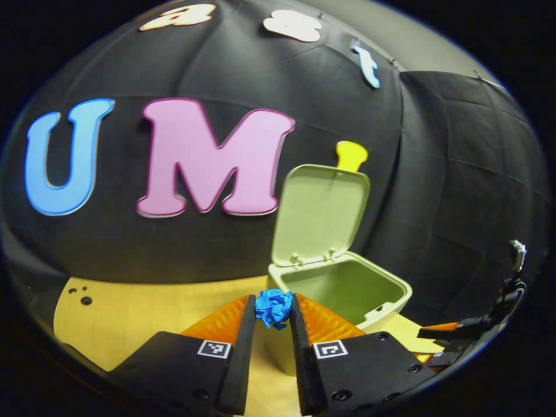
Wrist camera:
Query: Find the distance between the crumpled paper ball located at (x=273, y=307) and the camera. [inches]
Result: About 4.7 inches.
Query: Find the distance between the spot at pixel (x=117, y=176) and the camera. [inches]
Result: About 11.6 inches.
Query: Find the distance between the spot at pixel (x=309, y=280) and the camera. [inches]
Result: About 14.2 inches.
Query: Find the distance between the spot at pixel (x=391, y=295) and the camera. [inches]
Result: About 10.9 inches.
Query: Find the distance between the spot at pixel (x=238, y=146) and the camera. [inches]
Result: About 15.9 inches.
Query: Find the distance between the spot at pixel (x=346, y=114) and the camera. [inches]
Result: About 20.5 inches.
